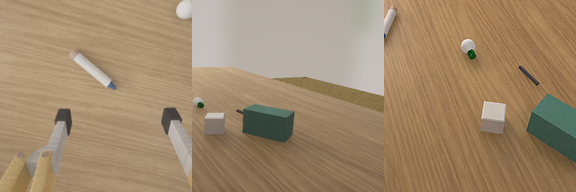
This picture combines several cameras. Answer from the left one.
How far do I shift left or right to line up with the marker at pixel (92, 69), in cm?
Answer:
left: 2.8 cm
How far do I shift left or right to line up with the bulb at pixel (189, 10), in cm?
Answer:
right: 10.2 cm
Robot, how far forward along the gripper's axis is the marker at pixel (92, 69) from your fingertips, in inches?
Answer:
5.1 in
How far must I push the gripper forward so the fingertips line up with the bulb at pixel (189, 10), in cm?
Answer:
13.9 cm
